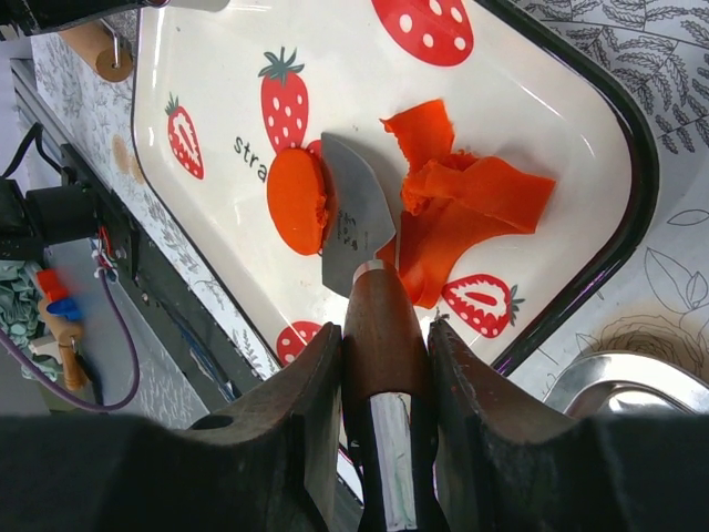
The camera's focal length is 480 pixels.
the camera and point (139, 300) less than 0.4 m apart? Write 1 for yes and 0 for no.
0
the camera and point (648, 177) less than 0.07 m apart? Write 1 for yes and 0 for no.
0
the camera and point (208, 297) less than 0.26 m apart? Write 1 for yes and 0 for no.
0
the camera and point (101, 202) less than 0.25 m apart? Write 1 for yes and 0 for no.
0
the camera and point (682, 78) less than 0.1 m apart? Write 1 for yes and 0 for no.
0
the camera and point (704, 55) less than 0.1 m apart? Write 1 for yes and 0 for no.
0
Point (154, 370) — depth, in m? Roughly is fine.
0.61 m
